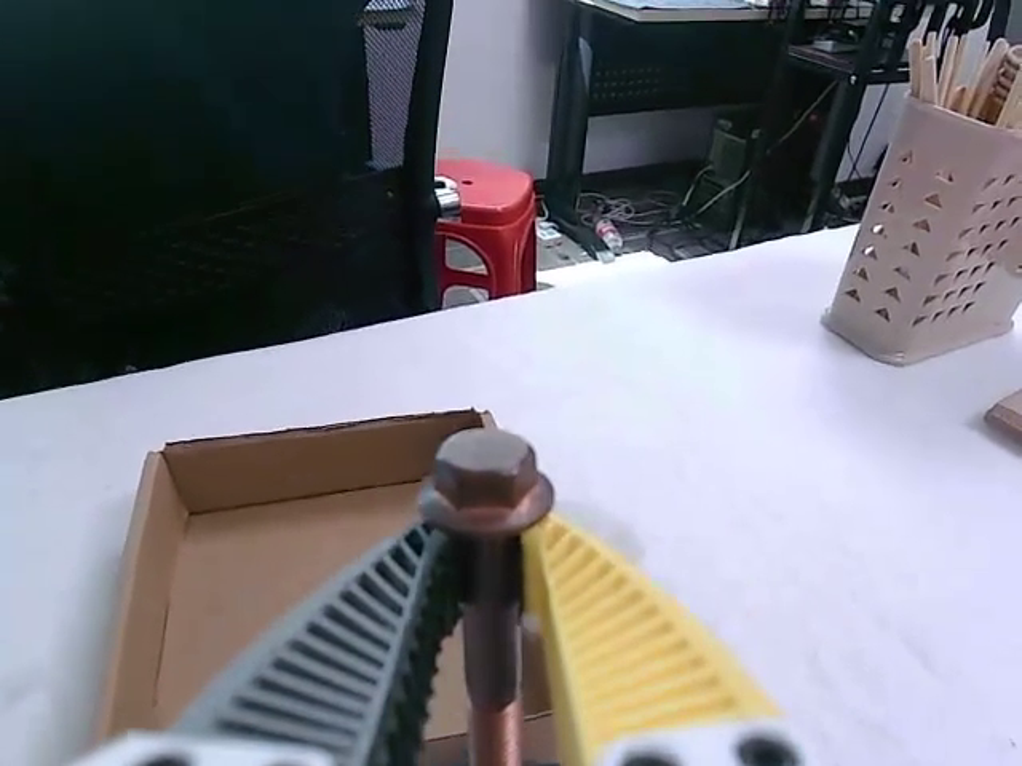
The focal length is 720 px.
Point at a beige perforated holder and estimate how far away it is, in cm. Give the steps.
Position in the image: (926, 241)
Edge pixels: (902, 363), (992, 127)
Size in the image = sqrt((992 - 902)^2 + (363 - 127)^2) = 253 px
Real size: about 15.1 cm
Distance from the camera = focal length * real size / size in the image = 720 * 15.1 / 253 = 43.0 cm
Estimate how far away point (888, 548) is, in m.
0.35
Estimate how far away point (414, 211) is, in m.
0.86
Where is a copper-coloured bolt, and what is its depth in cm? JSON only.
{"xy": [492, 616], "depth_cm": 11.3}
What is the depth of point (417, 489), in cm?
36.2
